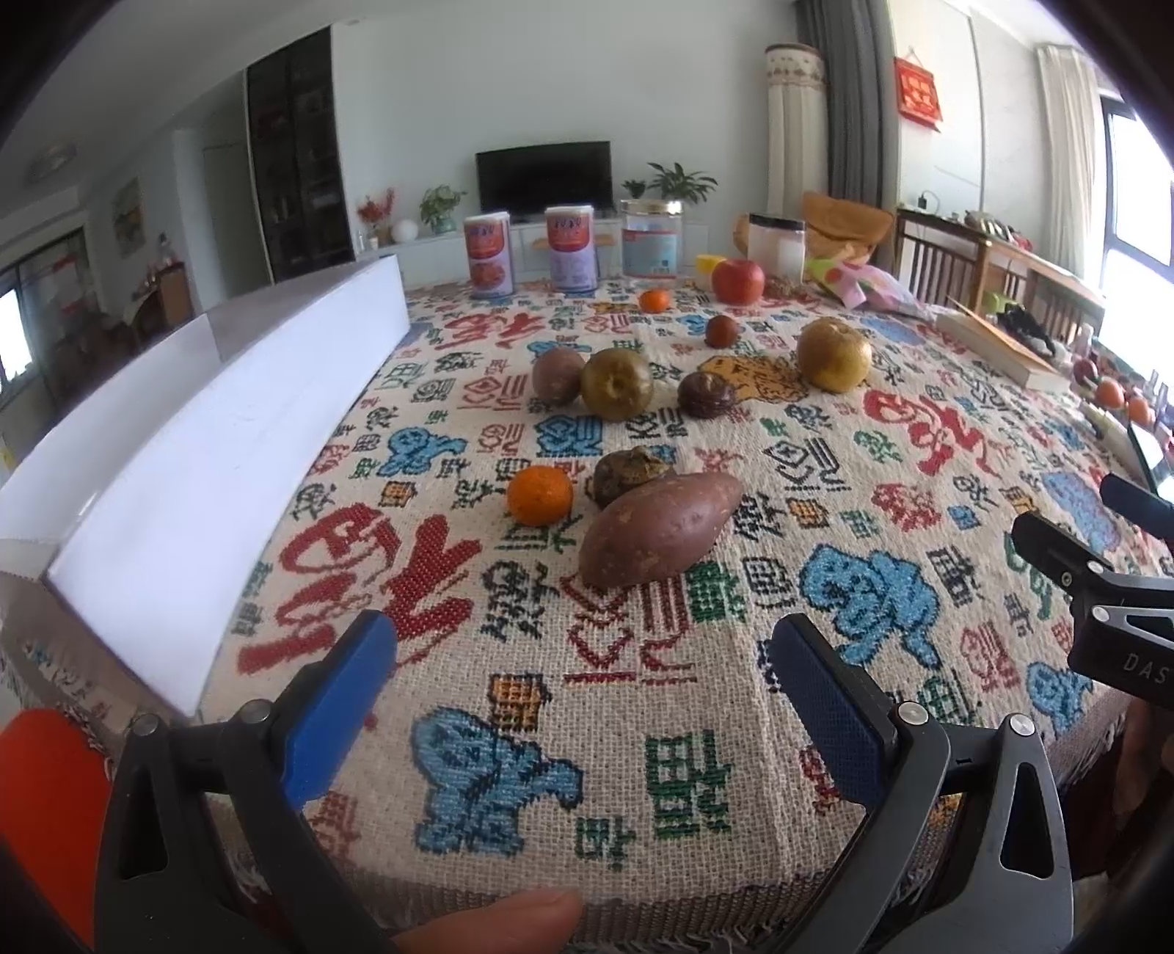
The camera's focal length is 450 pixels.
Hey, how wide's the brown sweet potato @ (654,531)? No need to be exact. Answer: Around 4 centimeters, I'd say.
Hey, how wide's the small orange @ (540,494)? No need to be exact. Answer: Around 3 centimeters, I'd say.
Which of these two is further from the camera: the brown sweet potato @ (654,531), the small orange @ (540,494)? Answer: The small orange, it's more distant.
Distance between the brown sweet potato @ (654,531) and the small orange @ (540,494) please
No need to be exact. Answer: 7 centimeters
